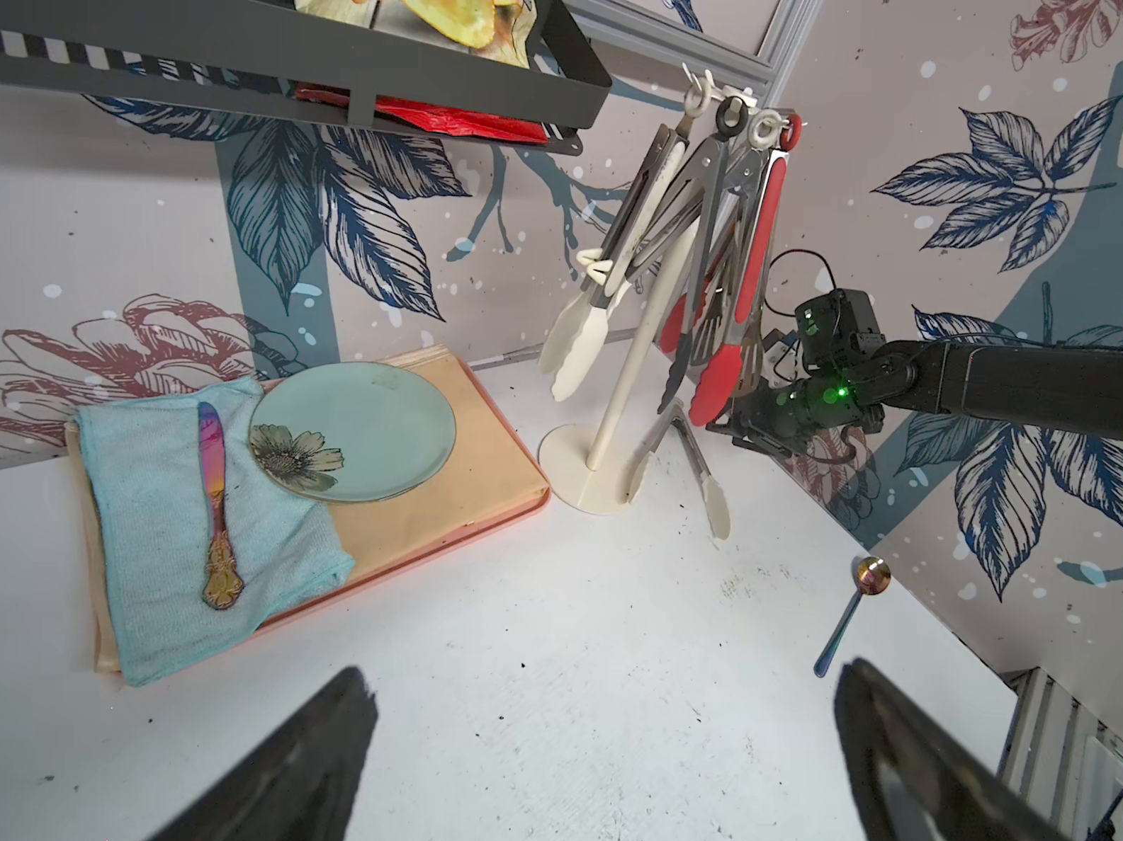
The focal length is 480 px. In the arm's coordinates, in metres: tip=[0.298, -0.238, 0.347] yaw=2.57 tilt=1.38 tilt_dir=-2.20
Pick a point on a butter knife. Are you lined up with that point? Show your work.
Butter knife: at (224, 585)
Spot straight below the gripper: below the picture
Error right in the picture: about -0.209 m
Error up in the picture: about 0.176 m
Picture right, in the arm's axes = (cos(yaw), sin(yaw)) = (cos(2.57), sin(2.57)) = (-0.841, 0.541)
Picture up, in the arm's axes = (-sin(yaw), cos(yaw)) = (-0.541, -0.841)
Move = error right * picture right + error up * picture up = -0.209 * (-0.841, 0.541) + 0.176 * (-0.541, -0.841) = (0.081, -0.261) m
New position = tip + move = (0.298, -0.238) + (0.081, -0.261) = (0.379, -0.499) m
Distance to move = sqrt(0.081^2 + (-0.261)^2) = 0.273 m
Lined up (within 0.02 m)? 0.273 >= 0.02, so no
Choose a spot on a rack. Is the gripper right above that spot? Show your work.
Rack: at (224, 54)
Spot straight below the gripper: below the picture
Error right in the picture: about -0.207 m
Error up in the picture: about 0.256 m
Picture right, in the arm's axes = (cos(yaw), sin(yaw)) = (cos(2.57), sin(2.57)) = (-0.841, 0.541)
Picture up, in the arm's axes = (-sin(yaw), cos(yaw)) = (-0.541, -0.841)
Move = error right * picture right + error up * picture up = -0.207 * (-0.841, 0.541) + 0.256 * (-0.541, -0.841) = (0.036, -0.327) m
New position = tip + move = (0.298, -0.238) + (0.036, -0.327) = (0.334, -0.565) m
Distance to move = sqrt(0.036^2 + (-0.327)^2) = 0.329 m
Lined up (within 0.02 m)? 0.329 >= 0.02, so no
